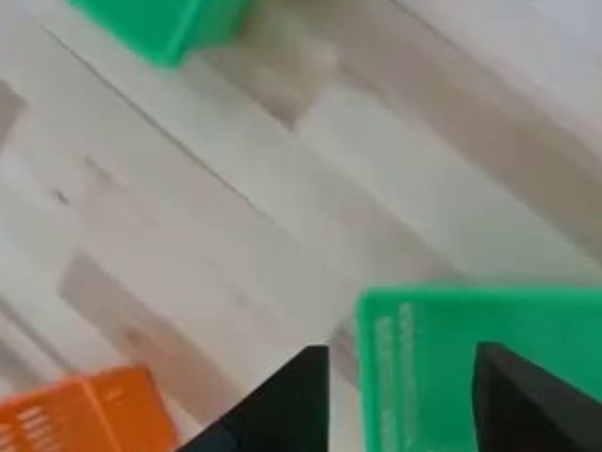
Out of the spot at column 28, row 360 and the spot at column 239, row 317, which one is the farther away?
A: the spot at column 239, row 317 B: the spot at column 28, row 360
B

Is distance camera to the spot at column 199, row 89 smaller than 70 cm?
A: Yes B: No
A

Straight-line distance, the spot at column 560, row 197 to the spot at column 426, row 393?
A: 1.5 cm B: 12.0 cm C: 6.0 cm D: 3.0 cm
B

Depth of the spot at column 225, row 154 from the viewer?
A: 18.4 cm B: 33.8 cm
B

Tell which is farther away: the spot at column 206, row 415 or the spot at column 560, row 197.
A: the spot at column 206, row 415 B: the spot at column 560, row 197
A

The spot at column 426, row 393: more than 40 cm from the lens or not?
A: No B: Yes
A

